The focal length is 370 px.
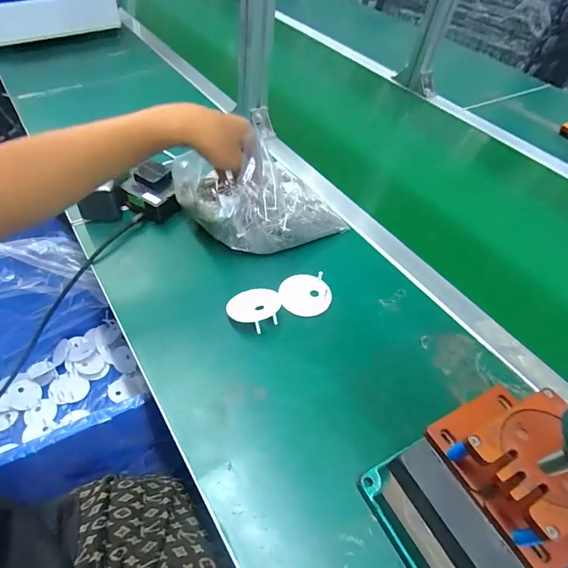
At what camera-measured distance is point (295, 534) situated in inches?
11.72

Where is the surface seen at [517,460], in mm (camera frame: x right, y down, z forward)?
(156, 120, 255)

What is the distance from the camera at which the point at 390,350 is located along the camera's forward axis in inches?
16.79

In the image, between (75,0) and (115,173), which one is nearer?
(115,173)

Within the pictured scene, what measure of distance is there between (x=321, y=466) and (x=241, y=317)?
6.78 inches

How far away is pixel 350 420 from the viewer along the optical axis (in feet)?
1.199

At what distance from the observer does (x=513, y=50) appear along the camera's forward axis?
1.963m

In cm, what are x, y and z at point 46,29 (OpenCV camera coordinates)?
(-53.5, -56.7, 84.4)

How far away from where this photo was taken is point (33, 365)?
0.813 meters

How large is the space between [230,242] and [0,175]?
24.7cm

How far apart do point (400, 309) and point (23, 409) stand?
78.4 centimetres

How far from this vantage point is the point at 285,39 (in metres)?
1.015

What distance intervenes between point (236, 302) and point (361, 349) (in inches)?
6.03

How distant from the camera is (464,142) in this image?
0.844 metres

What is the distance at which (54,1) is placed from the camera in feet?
2.654

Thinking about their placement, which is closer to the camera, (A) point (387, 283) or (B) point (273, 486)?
(B) point (273, 486)

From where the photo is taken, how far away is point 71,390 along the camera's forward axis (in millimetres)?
788

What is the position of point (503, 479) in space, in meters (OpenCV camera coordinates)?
(0.141, 0.127, 0.243)

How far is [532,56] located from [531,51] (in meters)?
0.034

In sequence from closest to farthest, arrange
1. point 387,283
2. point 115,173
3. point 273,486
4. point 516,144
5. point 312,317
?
point 273,486 < point 115,173 < point 312,317 < point 387,283 < point 516,144

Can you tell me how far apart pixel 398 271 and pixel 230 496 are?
13.60 inches

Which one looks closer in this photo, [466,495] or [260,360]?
[466,495]

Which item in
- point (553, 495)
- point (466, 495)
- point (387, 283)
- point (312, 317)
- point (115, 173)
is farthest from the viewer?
point (387, 283)
